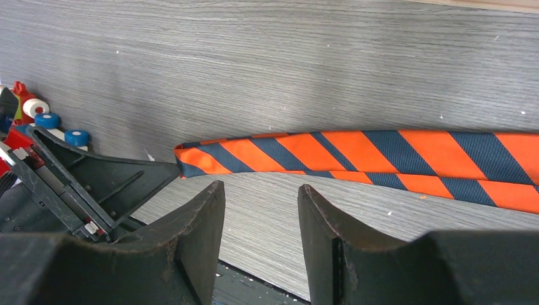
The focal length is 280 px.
### fingertips—the orange-and-navy striped fabric necktie distance?
1. 128.3cm
2. 63.3cm
3. 31.3cm
4. 15.4cm
4

### Tell me whether the small roll at x=34, y=107 sits left of the fingers.
1. Yes
2. No
1

### How far in front of the end effector tip, along its axis, is the small roll at x=34, y=107?
1. 21.5cm
2. 6.1cm
3. 40.1cm
4. 11.5cm
1

